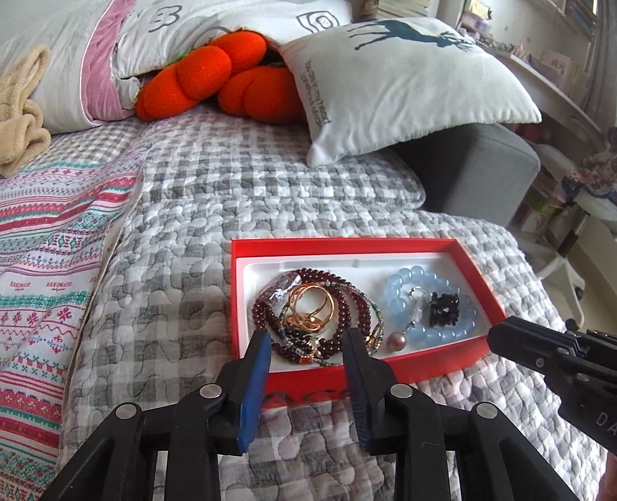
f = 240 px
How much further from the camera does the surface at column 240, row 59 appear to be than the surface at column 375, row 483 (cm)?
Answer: 37.7
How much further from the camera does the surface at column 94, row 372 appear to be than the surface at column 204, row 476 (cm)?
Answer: 10.3
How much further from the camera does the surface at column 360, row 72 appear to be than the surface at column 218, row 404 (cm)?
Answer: 28.4
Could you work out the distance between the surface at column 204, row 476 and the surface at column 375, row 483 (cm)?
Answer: 13.6
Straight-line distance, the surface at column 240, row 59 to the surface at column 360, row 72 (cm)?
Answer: 32.4
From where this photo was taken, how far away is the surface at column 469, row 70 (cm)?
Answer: 31.4
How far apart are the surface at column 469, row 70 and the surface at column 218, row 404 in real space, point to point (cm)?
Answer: 49.5
